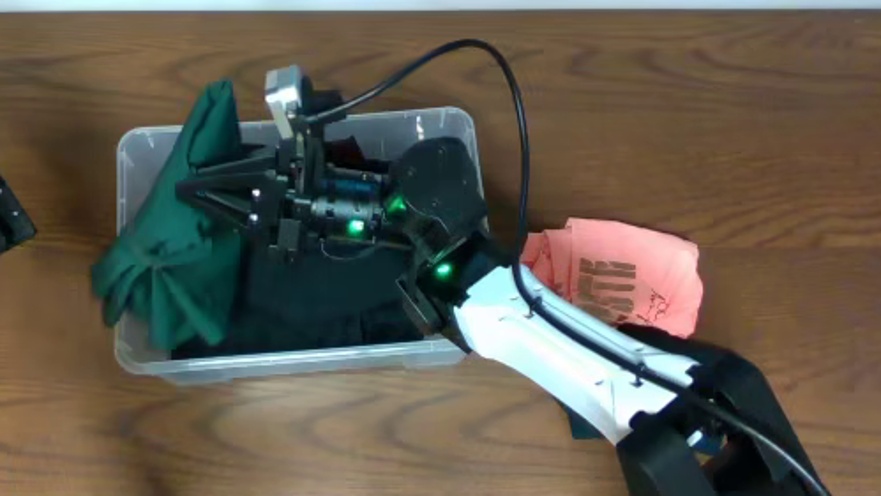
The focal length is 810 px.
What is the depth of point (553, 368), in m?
0.528
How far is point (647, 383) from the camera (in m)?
0.477
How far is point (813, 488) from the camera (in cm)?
46.7
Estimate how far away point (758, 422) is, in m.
0.454
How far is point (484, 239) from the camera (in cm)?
63.0
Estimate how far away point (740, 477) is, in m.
0.474
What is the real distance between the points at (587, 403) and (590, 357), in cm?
3.0
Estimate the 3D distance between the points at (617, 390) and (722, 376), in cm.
5.8
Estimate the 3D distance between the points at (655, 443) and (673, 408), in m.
0.032
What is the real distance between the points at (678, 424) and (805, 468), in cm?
7.4
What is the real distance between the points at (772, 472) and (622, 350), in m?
0.107
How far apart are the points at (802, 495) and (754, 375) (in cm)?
8.0
